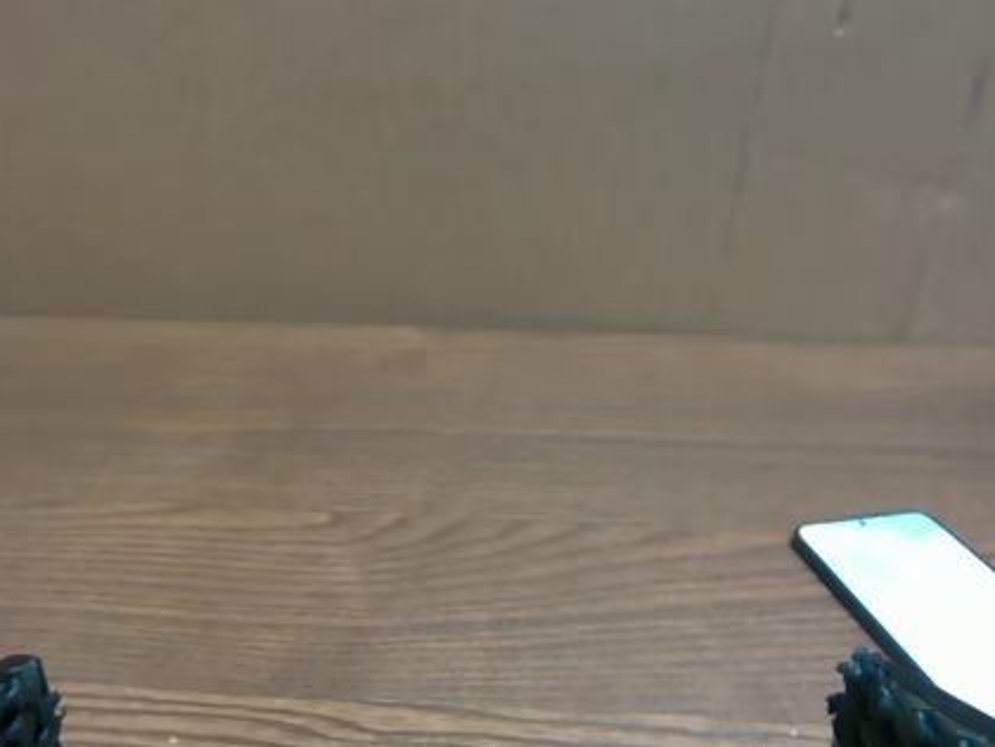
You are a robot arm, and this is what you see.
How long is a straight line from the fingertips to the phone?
13 in.

